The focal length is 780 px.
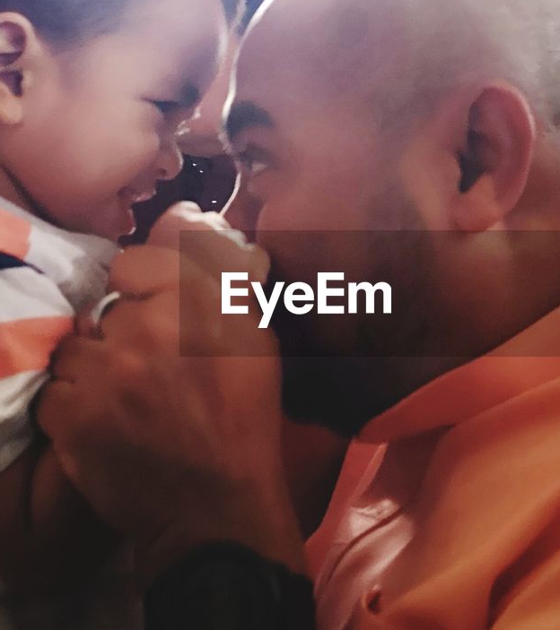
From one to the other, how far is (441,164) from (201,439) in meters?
0.19

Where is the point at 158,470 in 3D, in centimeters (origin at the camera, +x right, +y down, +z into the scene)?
(-6, 8, 39)

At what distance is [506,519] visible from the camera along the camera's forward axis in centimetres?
36

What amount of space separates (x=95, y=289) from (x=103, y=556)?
14 cm

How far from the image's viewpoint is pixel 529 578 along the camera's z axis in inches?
13.3

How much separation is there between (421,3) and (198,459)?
26 cm

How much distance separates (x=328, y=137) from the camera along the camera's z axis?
1.37ft

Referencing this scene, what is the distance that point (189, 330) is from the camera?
1.36 ft

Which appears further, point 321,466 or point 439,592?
point 321,466

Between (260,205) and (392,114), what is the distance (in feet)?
0.29

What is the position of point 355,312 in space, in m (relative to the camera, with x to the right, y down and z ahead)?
(0.04, 0.00, 0.42)

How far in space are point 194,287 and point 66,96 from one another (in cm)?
14

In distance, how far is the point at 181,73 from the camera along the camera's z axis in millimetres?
450

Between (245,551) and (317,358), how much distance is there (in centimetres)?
11

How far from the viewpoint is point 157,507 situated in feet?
1.29

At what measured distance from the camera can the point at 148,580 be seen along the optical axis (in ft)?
1.29

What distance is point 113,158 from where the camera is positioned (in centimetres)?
45

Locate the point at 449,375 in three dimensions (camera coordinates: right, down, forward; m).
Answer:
(0.09, 0.03, 0.41)

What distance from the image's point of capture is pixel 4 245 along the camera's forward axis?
1.36 feet

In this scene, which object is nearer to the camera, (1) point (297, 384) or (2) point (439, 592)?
(2) point (439, 592)
